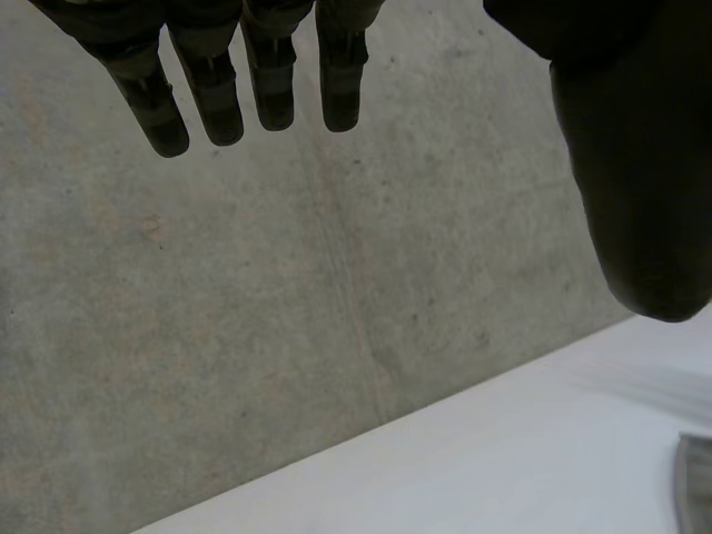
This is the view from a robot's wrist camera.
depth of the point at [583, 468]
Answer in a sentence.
The depth is 18.5 inches.
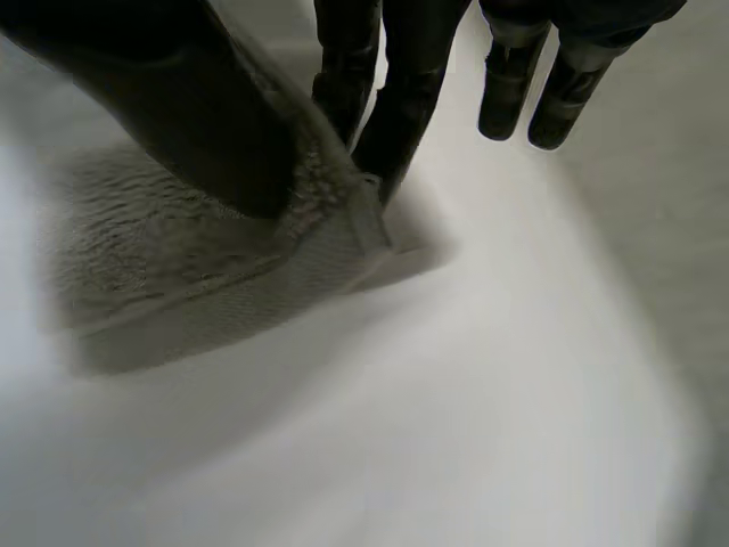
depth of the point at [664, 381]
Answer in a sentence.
The depth is 20.4 inches.
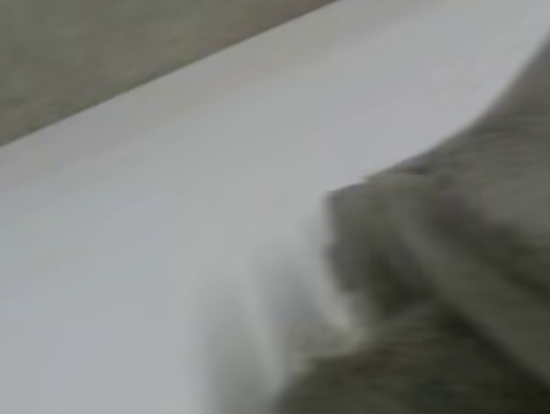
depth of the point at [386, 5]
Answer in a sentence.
The depth is 24.3 inches.
